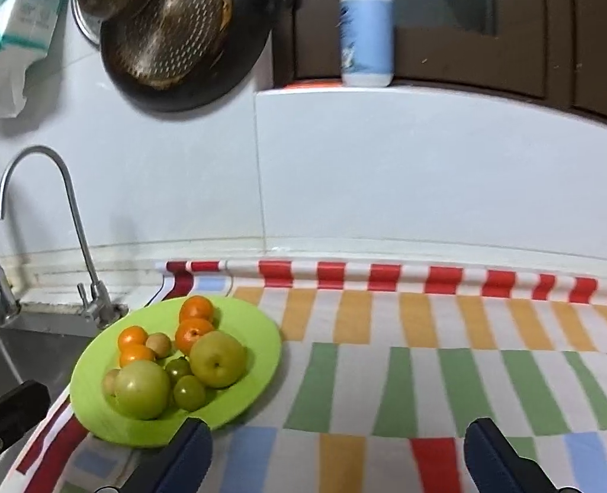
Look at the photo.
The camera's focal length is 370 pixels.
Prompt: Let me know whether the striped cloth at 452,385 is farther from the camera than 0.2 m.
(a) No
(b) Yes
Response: b

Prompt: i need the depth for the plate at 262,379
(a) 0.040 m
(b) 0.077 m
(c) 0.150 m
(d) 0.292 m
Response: d

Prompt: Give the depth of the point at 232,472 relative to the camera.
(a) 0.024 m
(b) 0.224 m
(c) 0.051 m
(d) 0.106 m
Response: b

